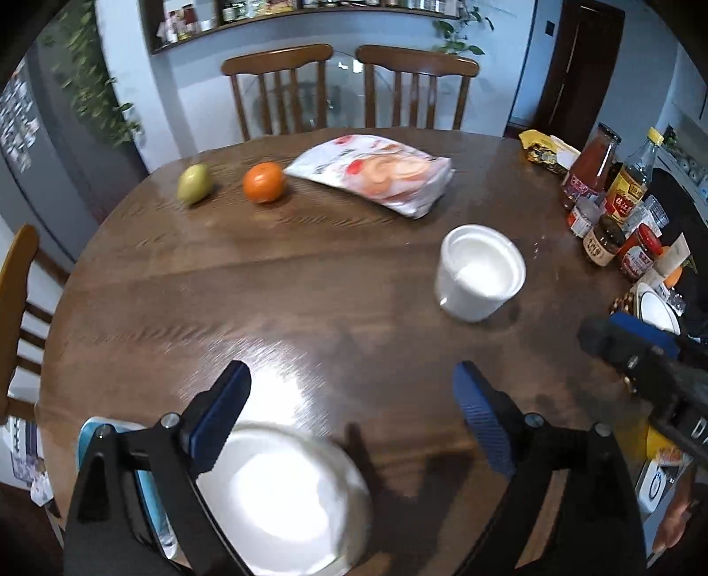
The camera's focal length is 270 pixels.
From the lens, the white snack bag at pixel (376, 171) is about 322 millimeters away.
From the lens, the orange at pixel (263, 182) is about 328 millimeters away.
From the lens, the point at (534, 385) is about 225 millimeters away.
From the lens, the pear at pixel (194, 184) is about 338 millimeters away.
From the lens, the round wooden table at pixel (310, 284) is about 291 millimeters away.
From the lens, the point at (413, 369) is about 241 millimeters away.
